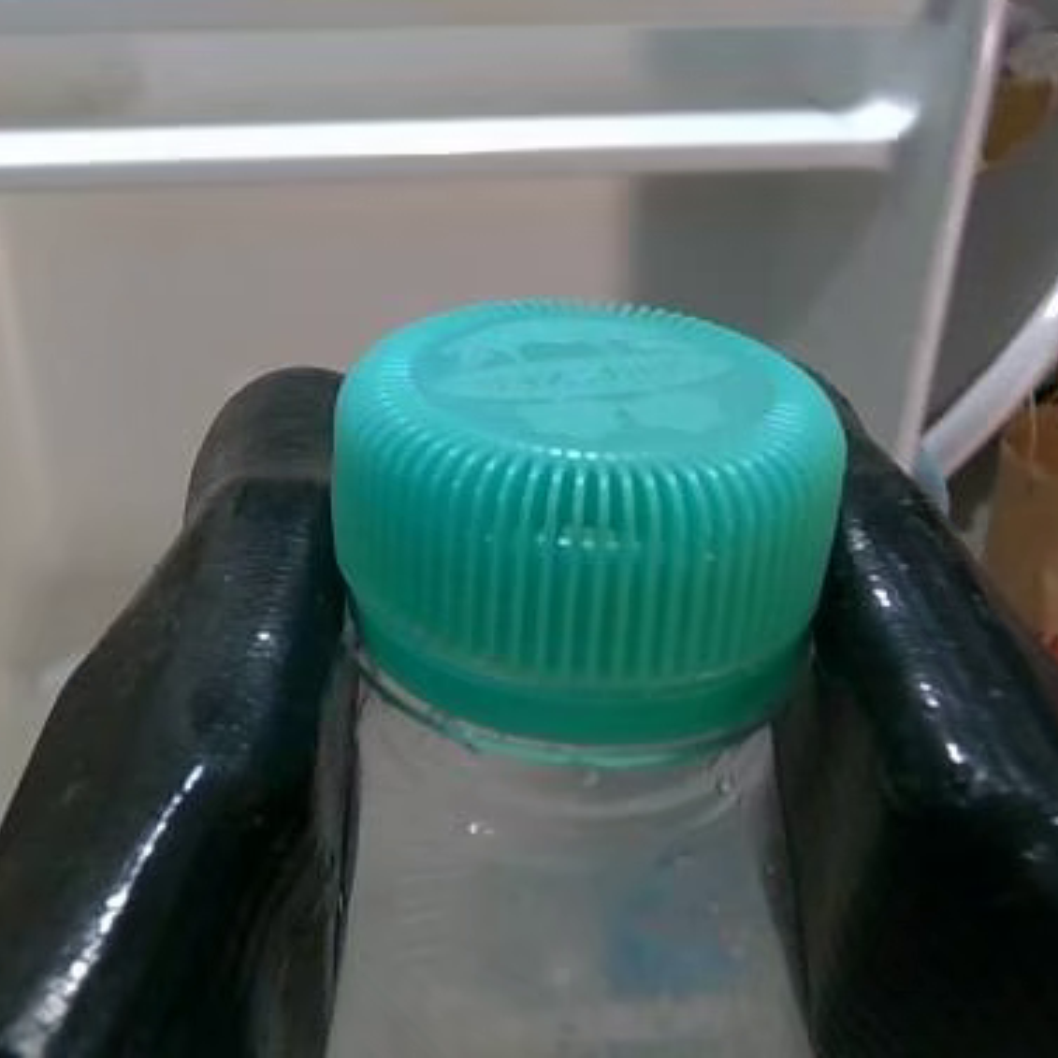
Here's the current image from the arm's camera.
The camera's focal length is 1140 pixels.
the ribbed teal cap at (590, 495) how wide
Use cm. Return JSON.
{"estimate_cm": 3}
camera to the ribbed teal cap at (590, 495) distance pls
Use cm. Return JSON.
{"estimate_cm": 6}
